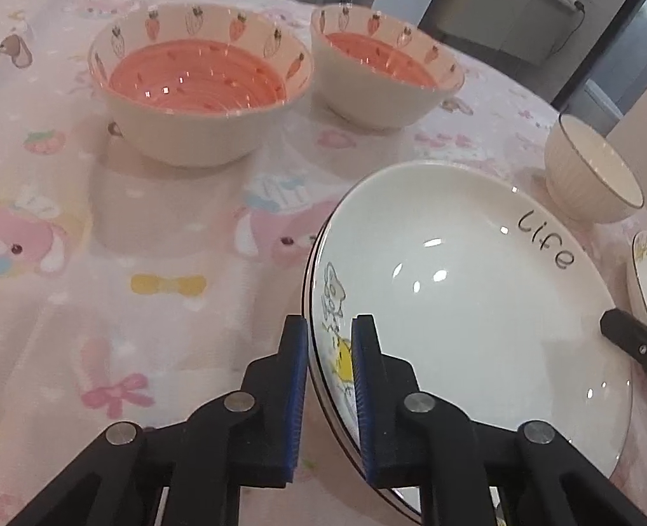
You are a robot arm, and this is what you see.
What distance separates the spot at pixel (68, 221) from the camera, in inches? About 6.5 inches from the camera.
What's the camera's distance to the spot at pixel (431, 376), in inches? 7.1 inches from the camera.
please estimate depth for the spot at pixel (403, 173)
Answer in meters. Its depth is about 0.196 meters.
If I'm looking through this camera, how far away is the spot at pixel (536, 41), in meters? Around 1.497 meters.
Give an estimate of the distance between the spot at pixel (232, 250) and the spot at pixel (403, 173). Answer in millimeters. Just about 96 millimeters.
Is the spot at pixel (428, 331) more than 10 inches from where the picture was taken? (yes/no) no
